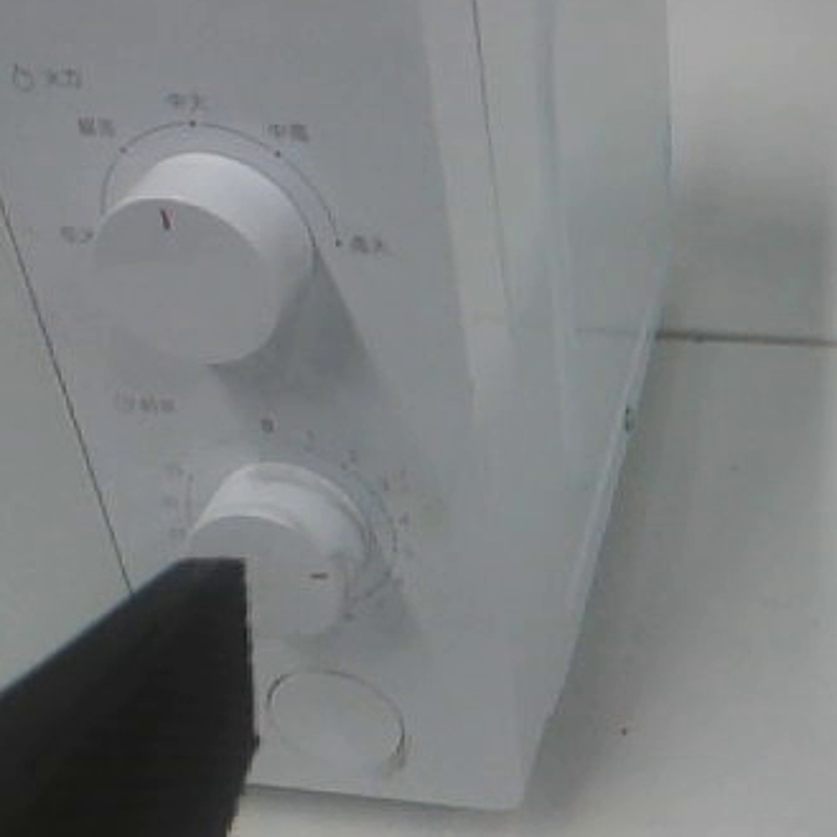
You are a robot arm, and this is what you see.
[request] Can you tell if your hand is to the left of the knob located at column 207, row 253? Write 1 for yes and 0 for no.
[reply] 0
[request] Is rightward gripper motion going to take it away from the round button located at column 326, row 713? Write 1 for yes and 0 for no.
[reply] 1
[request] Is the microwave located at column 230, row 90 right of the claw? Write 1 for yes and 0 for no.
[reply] 0
